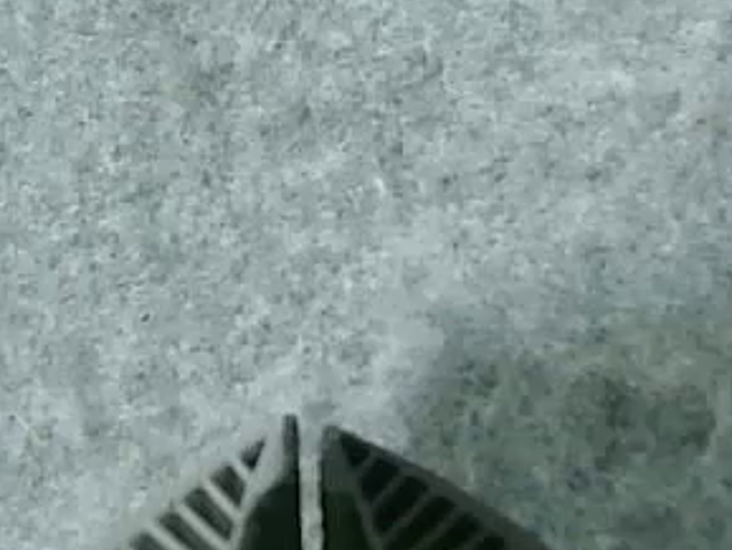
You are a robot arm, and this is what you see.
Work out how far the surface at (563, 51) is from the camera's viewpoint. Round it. 17 cm
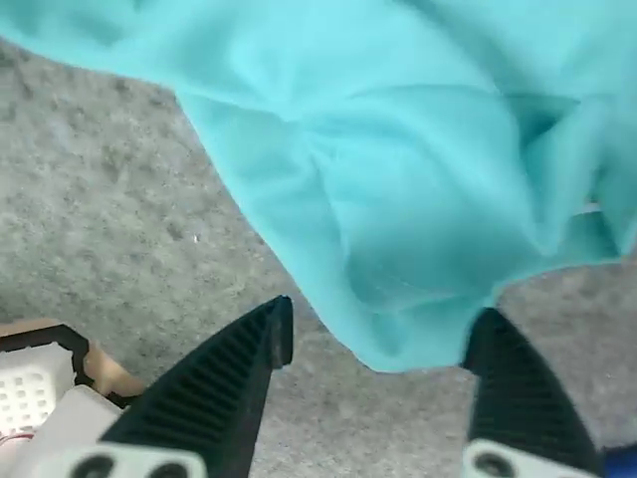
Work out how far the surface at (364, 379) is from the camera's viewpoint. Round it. 20 cm
